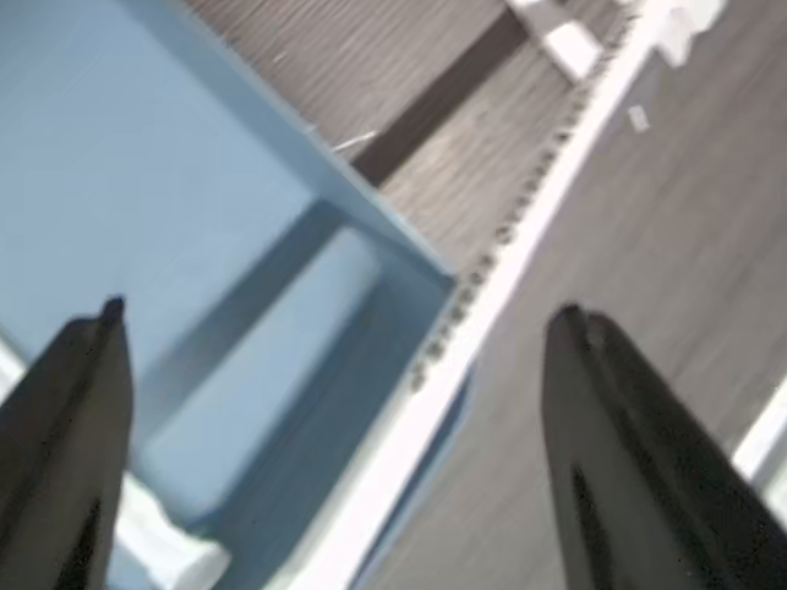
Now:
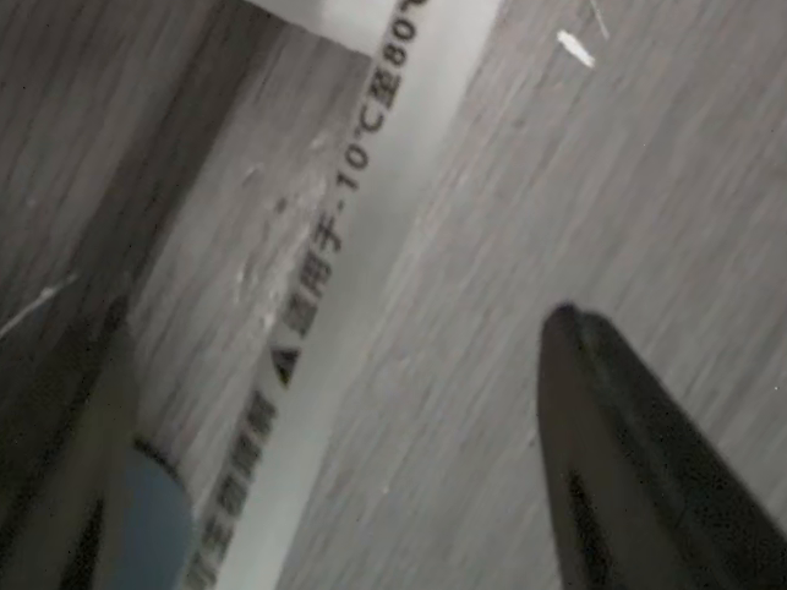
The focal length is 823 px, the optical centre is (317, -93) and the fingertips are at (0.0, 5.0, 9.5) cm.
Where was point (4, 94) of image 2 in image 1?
[395, 18]
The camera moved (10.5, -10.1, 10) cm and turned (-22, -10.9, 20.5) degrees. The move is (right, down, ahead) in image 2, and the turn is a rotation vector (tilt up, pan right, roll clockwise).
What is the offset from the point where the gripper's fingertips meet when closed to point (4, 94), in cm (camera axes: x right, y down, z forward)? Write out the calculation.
In image 1: (395, 18)
Lens distortion: small
Corrected for the turn = (395, 18) rotated by (22, 10.9, -20.5) degrees = (539, -366)
Shift in x = 539 - 4 = 535 px
Pixels from centre = 539 - 317 = 222 px
Depth = (focal length * move right - pixels from centre * move ahead) / shift = (823 * 10.5 - 222 * 10) / 535 = (8641.5 - 2220) / 535 = 6421.5 / 535 = 12.0 cm
Right of the camera = (x - centre x) * depth / focal length = (4 - 317) * 12.0 / 823 = -4.6 cm
Down from the camera = (y - centre y) * depth / focal length = (94 - (-93)) * 12.0 / 823 = 2.7 cm
Offset = (right, down, depth) - fingertips = (-4.6, 2.7, 12.0) - (0.0, 5.0, 9.5) = (-4.6, -2.3, 2.5) cm
If I closed now, would that point be between the fingertips? no
